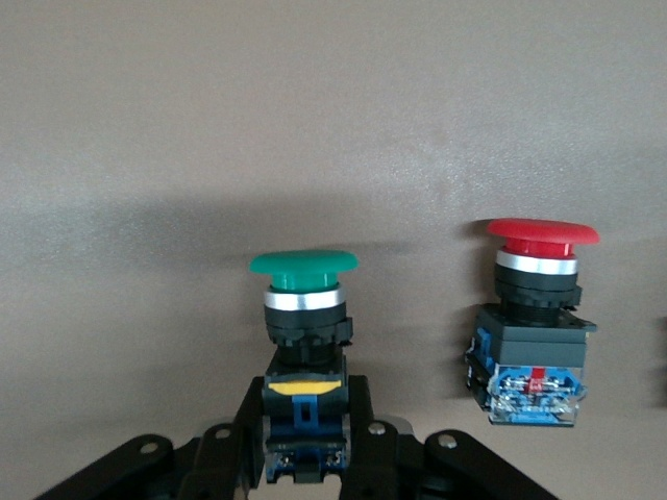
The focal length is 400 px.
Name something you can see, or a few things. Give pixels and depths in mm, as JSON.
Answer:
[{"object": "green-capped button", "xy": [303, 313], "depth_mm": 132}]

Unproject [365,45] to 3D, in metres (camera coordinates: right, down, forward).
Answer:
(0.012, -0.083, 0.162)

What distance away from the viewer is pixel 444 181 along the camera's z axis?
168 mm

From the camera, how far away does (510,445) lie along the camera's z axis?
183 millimetres

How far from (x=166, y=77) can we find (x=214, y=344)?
0.114 m

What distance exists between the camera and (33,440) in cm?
18.4

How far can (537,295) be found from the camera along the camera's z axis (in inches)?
5.84

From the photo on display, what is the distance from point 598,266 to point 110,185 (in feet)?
0.693

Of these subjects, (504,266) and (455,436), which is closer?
(455,436)

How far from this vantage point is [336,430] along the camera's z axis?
13.3 centimetres

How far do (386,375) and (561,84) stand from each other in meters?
0.142

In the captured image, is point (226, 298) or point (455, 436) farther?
point (226, 298)

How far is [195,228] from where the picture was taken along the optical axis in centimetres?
17.1

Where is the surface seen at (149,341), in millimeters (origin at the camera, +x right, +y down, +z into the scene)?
(-83, 40, 178)

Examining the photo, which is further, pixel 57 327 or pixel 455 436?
pixel 57 327

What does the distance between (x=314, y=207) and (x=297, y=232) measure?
1.3cm

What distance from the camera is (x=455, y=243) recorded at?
171 mm

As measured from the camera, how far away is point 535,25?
6.33 inches
